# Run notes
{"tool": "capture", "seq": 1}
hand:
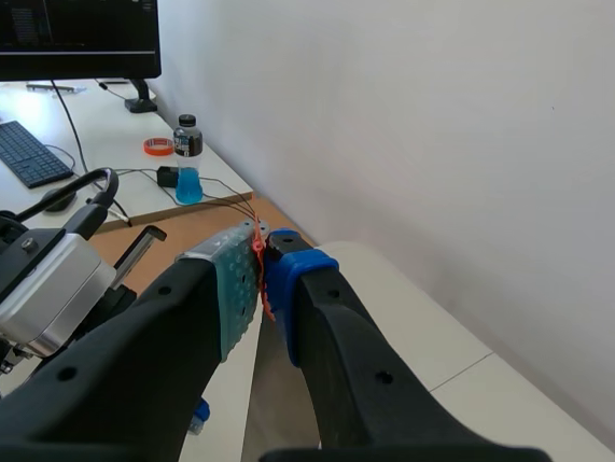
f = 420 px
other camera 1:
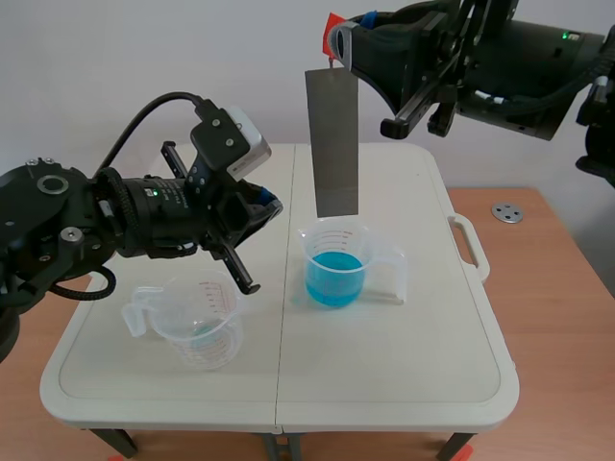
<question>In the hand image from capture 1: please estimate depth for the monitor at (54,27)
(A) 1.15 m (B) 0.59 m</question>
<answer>(A) 1.15 m</answer>
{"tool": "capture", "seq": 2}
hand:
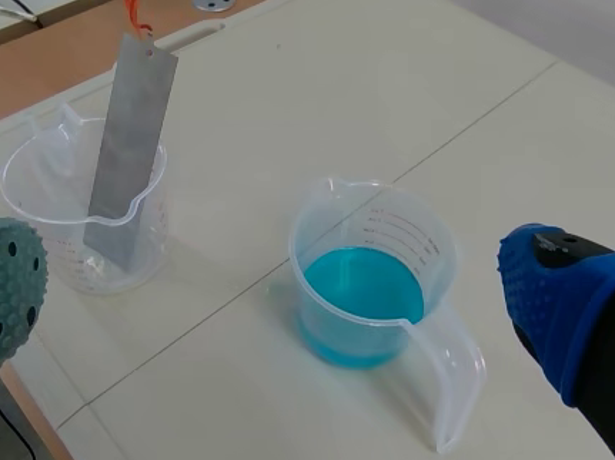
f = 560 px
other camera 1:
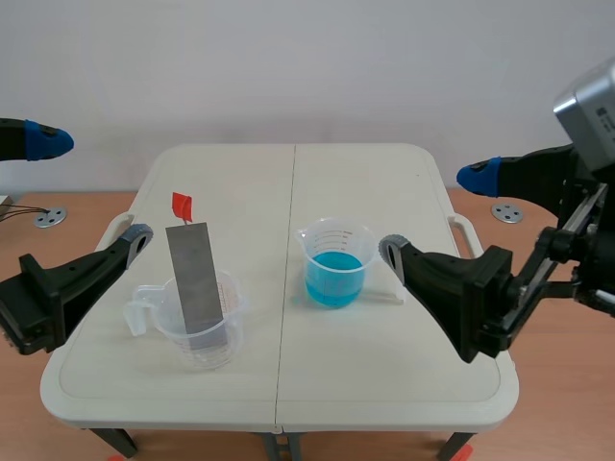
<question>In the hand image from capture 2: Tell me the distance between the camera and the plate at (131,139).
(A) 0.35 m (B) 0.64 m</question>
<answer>(A) 0.35 m</answer>
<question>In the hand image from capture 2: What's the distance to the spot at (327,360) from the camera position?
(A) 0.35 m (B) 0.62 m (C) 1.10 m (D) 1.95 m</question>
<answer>(A) 0.35 m</answer>
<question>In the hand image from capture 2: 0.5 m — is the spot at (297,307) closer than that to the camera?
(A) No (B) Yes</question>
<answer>(B) Yes</answer>
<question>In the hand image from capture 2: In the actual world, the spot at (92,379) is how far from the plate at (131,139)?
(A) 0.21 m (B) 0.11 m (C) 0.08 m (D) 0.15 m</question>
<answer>(D) 0.15 m</answer>
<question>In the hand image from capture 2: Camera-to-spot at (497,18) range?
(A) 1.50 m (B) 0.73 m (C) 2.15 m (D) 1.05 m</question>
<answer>(B) 0.73 m</answer>
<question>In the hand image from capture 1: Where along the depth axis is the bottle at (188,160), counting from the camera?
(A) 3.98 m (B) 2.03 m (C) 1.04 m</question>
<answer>(C) 1.04 m</answer>
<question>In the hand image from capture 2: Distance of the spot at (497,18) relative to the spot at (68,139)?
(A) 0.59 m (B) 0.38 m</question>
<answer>(A) 0.59 m</answer>
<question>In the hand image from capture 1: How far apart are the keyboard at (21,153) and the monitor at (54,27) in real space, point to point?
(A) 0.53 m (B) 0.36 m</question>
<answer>(B) 0.36 m</answer>
